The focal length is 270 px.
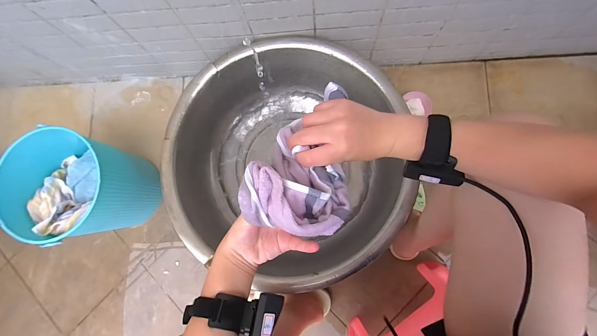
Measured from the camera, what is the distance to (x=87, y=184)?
0.664 meters

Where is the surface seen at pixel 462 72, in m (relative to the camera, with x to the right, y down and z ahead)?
(0.476, -0.278, 0.789)

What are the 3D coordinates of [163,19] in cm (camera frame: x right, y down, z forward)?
(-30.3, -33.1, 61.0)

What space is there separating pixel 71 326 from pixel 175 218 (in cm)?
53.1

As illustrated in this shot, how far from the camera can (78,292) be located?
0.799m

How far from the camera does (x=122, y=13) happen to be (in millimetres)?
589

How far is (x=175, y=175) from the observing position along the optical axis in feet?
2.145

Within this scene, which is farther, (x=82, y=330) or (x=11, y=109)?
(x=11, y=109)

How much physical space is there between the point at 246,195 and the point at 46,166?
69.5 cm

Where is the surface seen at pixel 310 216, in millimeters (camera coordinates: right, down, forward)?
(13, 53, 301)

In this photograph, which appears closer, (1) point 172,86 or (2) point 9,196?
(2) point 9,196

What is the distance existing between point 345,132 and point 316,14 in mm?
424

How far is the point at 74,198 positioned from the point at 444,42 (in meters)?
1.009

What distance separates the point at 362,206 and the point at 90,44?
813 millimetres

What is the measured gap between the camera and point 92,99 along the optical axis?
0.870m

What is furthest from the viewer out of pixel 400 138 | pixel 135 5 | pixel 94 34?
pixel 94 34

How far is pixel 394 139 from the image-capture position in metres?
0.312

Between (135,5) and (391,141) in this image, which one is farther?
(135,5)

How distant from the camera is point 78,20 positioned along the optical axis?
0.614 metres

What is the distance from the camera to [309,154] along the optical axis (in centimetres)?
29.9

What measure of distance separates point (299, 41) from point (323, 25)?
2.56 inches

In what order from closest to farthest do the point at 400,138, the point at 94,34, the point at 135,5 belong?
the point at 400,138, the point at 135,5, the point at 94,34

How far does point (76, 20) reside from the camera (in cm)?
61.4
